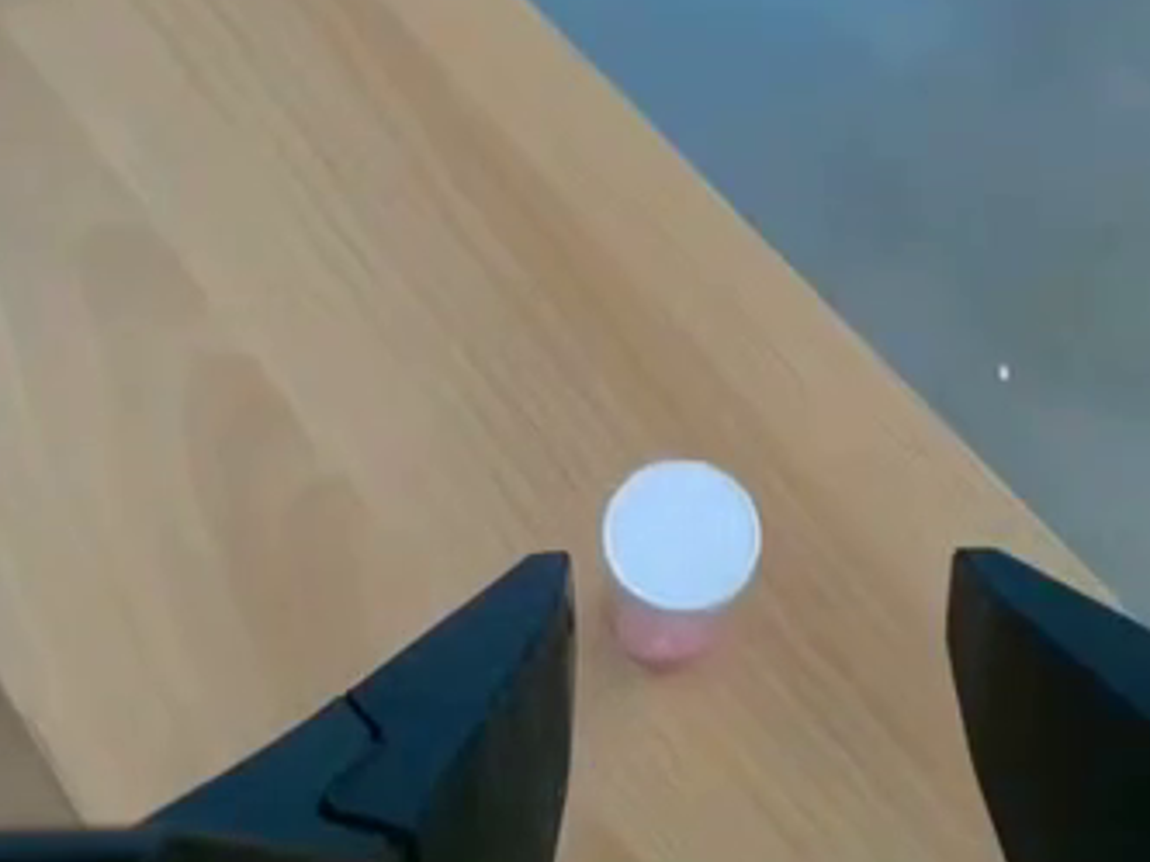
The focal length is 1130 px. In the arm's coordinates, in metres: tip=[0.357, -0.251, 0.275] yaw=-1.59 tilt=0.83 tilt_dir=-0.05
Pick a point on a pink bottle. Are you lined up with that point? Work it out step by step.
Pink bottle: at (684, 559)
Going straight down, the gripper lands at: (706, 788)
Offset right in the picture ≈ -0.007 m
Offset up in the picture ≈ 0.027 m
Picture right, in the arm's axes = (cos(yaw), sin(yaw)) = (cos(-1.59), sin(-1.59)) = (-0.019, -1.000)
Picture up, in the arm's axes = (-sin(yaw), cos(yaw)) = (1.000, -0.019)
Move = offset right · picture right + offset up · picture up = -0.007 · (-0.019, -1.000) + 0.027 · (1.000, -0.019) = (0.027, 0.006) m
Target = tip + move = (0.357, -0.251) + (0.027, 0.006) = (0.384, -0.245) m
Length of the move = √(0.027² + 0.006²) = 0.028 m
Lined up (within 0.02 m)? 0.028 ≥ 0.02, so no
